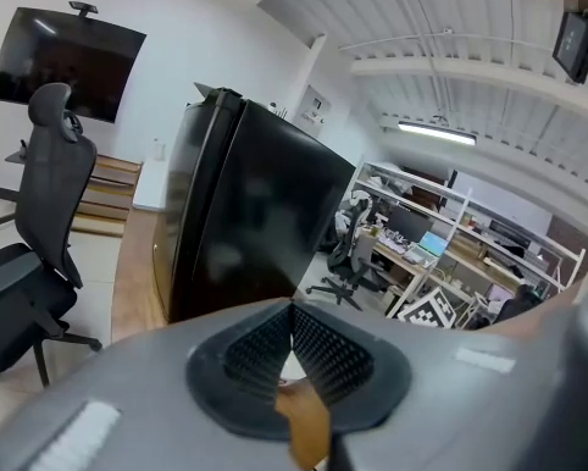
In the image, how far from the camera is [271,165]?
0.298 m

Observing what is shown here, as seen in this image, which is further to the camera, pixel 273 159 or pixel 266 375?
pixel 273 159

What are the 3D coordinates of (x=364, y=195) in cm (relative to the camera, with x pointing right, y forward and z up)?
(66.0, 164.1, 36.1)

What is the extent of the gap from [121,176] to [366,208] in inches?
88.79

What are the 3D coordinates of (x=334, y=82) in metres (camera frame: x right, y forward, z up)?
(0.568, 1.911, 1.998)

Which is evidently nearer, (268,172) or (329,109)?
(268,172)

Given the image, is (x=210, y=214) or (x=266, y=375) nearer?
(x=266, y=375)

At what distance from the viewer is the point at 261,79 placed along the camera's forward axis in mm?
1548

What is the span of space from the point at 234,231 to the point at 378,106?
3913 mm

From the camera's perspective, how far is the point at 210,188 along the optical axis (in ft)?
0.845

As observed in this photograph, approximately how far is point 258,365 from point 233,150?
260 millimetres

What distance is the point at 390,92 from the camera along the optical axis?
7.206ft

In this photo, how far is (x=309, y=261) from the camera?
1.811 ft

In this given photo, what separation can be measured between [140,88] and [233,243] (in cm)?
183.3

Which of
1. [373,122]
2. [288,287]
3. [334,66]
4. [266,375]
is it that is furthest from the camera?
[373,122]

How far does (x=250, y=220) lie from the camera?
33.5 centimetres

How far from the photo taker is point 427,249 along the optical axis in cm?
208.3

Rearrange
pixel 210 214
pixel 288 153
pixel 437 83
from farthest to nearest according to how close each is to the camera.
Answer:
pixel 437 83 → pixel 288 153 → pixel 210 214

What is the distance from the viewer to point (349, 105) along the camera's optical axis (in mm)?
2275

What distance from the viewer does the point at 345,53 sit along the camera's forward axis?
1.735m

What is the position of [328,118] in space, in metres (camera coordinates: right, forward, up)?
(0.489, 2.174, 1.566)

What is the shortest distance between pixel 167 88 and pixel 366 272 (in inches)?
97.83

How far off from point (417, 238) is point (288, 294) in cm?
247.8
